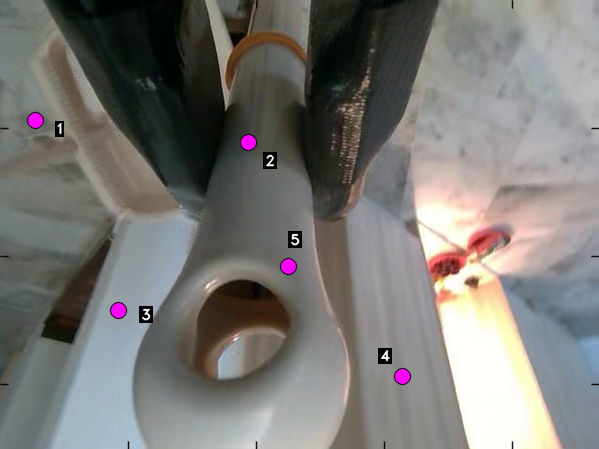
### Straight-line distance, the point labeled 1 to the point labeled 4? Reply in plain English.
The Euclidean distance from the point labeled 1 to the point labeled 4 measures 114.0 centimetres.

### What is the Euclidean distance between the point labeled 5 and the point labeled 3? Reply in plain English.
The distance from the point labeled 5 to the point labeled 3 is 101.5 centimetres.

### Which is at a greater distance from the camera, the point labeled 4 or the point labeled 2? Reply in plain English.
Of the point labeled 4 and the point labeled 2, the one sitting further away is the point labeled 4.

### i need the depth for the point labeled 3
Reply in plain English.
The point labeled 3 lies at roughly 95.2 centimetres from the camera.

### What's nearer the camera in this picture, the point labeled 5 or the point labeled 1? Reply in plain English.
Comparing the point labeled 5 and the point labeled 1, the smaller distance from the camera belongs to the point labeled 5.

